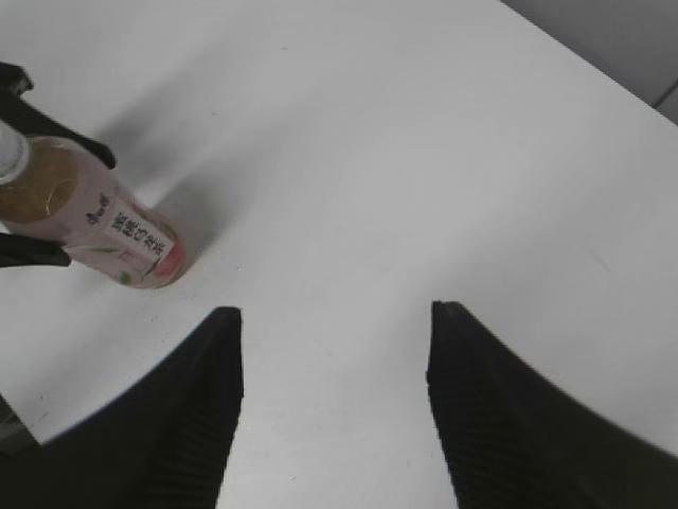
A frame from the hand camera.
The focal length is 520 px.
The bottle lies to the gripper's left.
The camera sees the bottle at a depth of 28 cm.
For the fingers to line up with the white cap, the hand should shift 16 cm left.
From where the picture was taken, the white cap is about 26 cm away.
